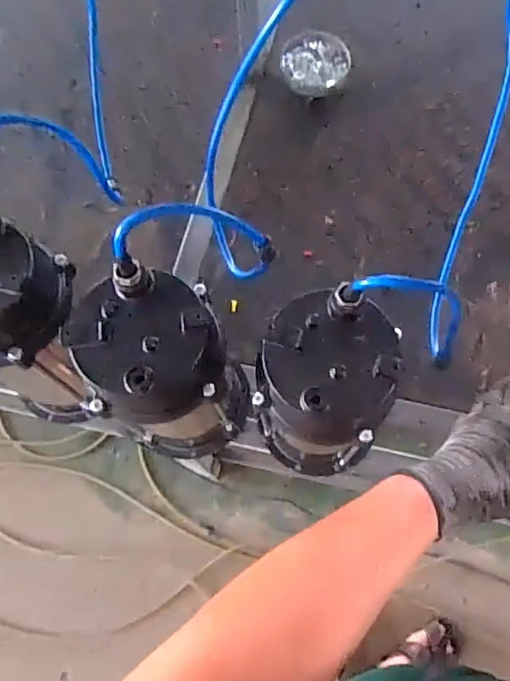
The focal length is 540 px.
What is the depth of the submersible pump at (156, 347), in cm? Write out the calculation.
Endpoints: (113, 266), (230, 441)
Actual size ≈ 20.8 cm
Apparent size = √((230 - 113)² + (441 - 266)²) = 211 px
Distance from the camera = focal length · actual size / apparent size = 540 · 20.8 / 211 = 53.2 cm
